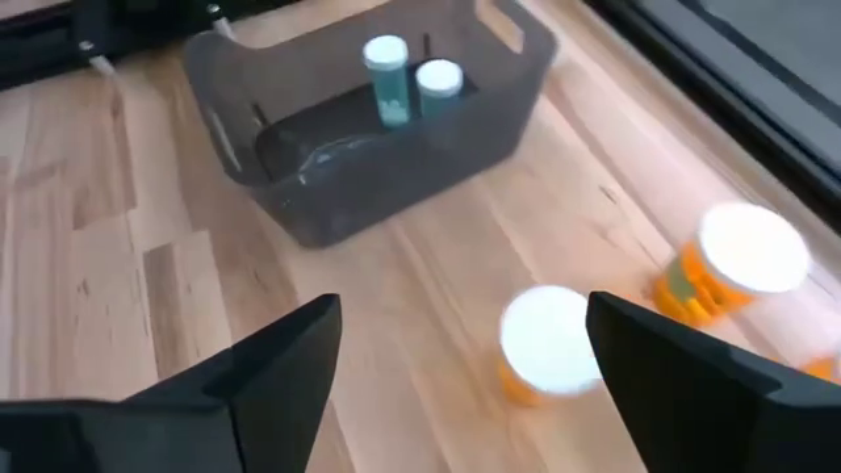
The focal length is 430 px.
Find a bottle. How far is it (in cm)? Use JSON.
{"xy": [439, 76], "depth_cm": 25.1}
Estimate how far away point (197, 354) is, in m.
0.242
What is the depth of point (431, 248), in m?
0.268
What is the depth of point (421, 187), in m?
0.267
